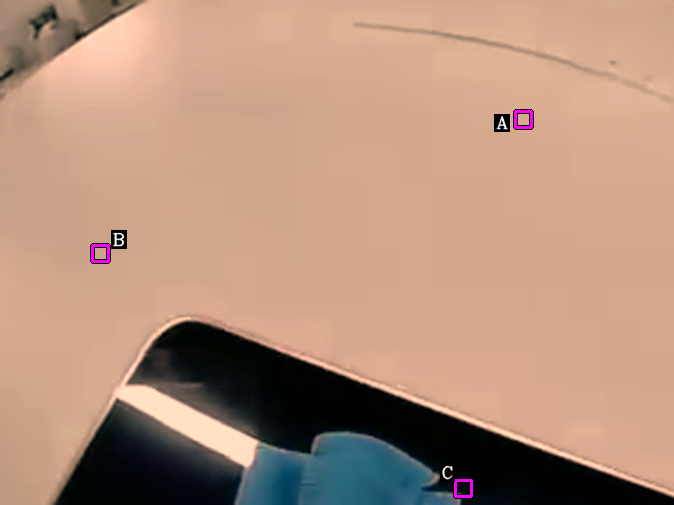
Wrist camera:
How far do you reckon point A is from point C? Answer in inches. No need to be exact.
9 inches
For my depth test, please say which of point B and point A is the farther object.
Point A
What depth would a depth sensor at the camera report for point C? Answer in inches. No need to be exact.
5 inches
